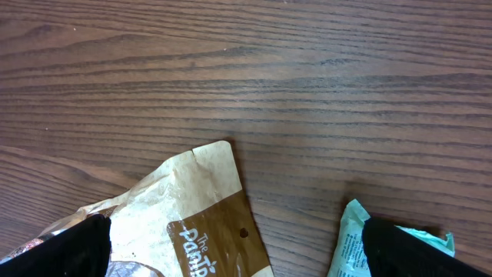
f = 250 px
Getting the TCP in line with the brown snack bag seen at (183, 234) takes 4.4 cm left and 6.8 cm down.
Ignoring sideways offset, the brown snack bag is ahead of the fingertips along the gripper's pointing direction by 6.3 cm.
